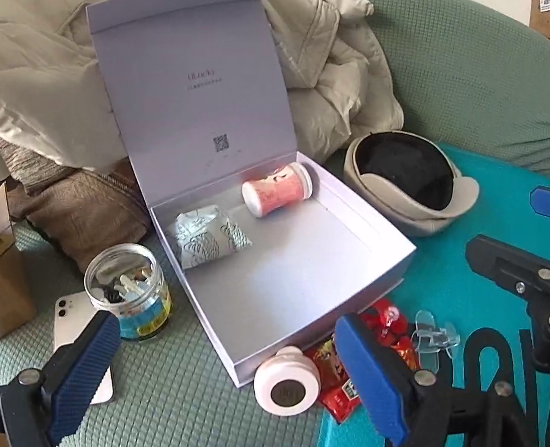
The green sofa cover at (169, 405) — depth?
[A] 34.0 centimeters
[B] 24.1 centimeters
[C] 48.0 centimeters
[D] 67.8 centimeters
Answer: [B] 24.1 centimeters
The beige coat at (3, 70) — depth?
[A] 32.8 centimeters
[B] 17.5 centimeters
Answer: [B] 17.5 centimeters
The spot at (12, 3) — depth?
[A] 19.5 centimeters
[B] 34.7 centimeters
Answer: [A] 19.5 centimeters
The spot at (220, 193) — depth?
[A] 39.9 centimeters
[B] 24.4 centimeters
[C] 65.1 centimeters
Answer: [A] 39.9 centimeters
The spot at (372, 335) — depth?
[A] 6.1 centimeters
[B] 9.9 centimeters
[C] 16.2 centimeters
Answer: [B] 9.9 centimeters
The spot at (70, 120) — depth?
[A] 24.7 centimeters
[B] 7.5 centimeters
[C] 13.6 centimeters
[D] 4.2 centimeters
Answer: [A] 24.7 centimeters
